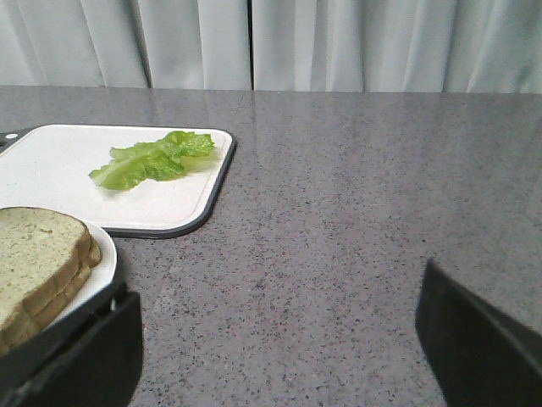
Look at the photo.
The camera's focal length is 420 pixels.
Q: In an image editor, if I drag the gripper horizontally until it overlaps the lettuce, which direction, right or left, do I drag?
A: left
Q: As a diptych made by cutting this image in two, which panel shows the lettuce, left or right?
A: left
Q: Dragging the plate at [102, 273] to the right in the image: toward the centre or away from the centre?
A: toward the centre
